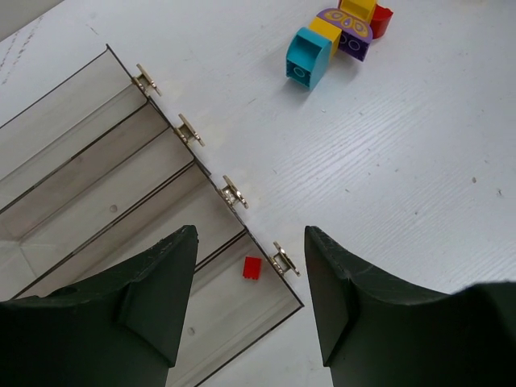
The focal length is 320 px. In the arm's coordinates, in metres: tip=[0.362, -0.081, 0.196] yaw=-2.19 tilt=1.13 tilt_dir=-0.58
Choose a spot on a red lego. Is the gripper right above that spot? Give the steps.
Red lego: at (253, 264)
Where the gripper would land: (271, 255)
Offset right in the picture ≈ -0.018 m
Offset up in the picture ≈ -0.009 m
Picture right, in the arm's axes = (cos(yaw), sin(yaw)) = (cos(-2.19), sin(-2.19)) = (-0.580, -0.814)
Picture up, in the arm's axes = (-sin(yaw), cos(yaw)) = (0.814, -0.580)
Move = offset right × picture right + offset up × picture up = -0.018 × (-0.580, -0.814) + (-0.009) × (0.814, -0.580) = (0.003, 0.020) m
Target = tip + move = (0.362, -0.081) + (0.003, 0.020) = (0.365, -0.061) m
Length of the move = √(0.003² + 0.020²) = 0.02022 m
Lined up (within 0.02 m)? 0.02022 ≥ 0.02, so no
